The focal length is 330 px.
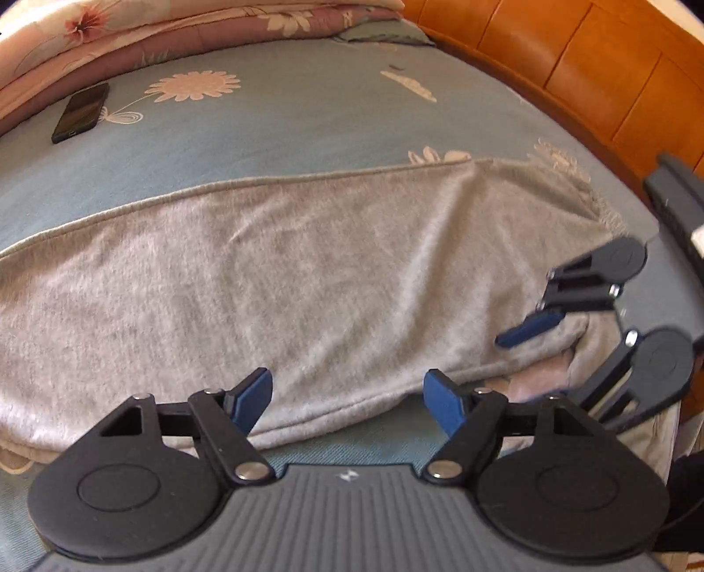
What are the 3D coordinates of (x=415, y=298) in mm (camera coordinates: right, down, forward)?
(52, 1, 248)

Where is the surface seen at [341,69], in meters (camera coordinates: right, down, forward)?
(-0.013, -0.424, 0.504)

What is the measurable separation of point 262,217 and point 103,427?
20.8 cm

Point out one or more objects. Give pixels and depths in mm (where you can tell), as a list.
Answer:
- black phone (81, 112)
- blue flowered bedsheet (273, 128): 338 mm
- grey garment (286, 273): 231 mm

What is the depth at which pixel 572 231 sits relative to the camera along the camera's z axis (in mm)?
362

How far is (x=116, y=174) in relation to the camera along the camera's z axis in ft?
0.81

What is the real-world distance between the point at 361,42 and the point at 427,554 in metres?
0.97

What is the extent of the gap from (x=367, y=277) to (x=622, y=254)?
0.19 metres

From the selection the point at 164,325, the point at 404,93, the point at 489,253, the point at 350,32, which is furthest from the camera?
the point at 350,32

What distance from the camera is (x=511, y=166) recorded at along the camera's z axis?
1.235ft

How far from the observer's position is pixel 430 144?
1.284ft

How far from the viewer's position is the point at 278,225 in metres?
0.25

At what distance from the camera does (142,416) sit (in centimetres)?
7.5

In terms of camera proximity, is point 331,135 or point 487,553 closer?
point 487,553

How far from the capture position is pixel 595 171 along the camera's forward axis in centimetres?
58.4

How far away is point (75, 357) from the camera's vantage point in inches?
6.08

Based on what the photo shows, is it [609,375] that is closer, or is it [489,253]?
[609,375]

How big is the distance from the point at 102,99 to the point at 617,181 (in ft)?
3.74
